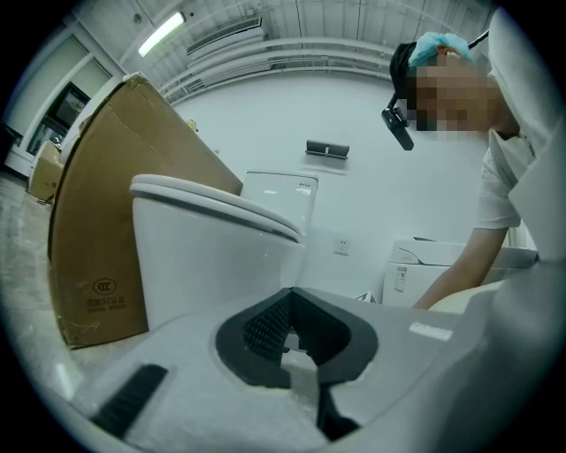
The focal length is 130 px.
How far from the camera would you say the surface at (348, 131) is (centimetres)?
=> 90.9 cm
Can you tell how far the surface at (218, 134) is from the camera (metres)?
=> 1.128 m
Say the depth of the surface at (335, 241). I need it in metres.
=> 0.750 m
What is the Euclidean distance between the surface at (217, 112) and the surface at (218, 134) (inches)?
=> 19.0 in
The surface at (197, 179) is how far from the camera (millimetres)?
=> 403 mm
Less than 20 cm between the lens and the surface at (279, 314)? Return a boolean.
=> True
